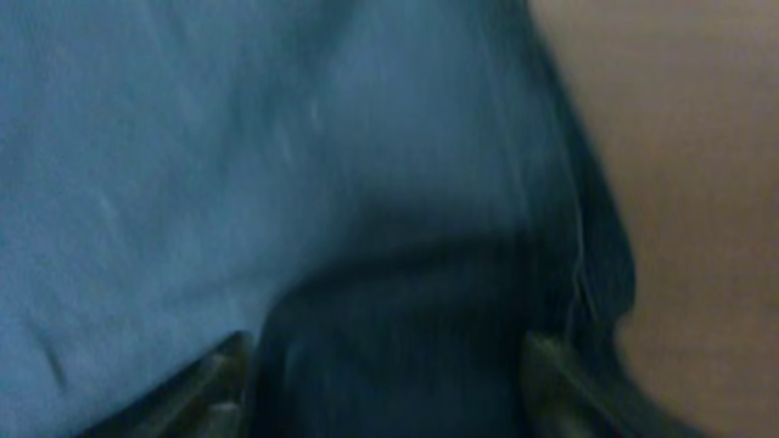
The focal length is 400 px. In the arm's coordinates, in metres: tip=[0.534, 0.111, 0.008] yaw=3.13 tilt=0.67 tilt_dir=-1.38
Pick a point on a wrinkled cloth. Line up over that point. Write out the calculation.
Wrinkled cloth: pixel (256, 141)
Where the gripper would land: (394, 354)
Offset right in the image ≈ -0.046 m
Offset up in the image ≈ 0.066 m
Image right, in the arm's axes = (cos(yaw), sin(yaw)) = (cos(3.13), sin(3.13)) = (-1.000, 0.012)
Image up, in the arm's axes = (-sin(yaw), cos(yaw)) = (-0.012, -1.000)
Move = offset right × image right + offset up × image up = -0.046 × (-1.000, 0.012) + 0.066 × (-0.012, -1.000) = (0.045, -0.067) m
Target = tip + move = (0.534, 0.111) + (0.045, -0.067) = (0.579, 0.044) m
Length of the move = √(0.045² + (-0.067)²) = 0.081 m
Lined up to begin with (within 0.02 m)? 0.081 ≥ 0.02, so no
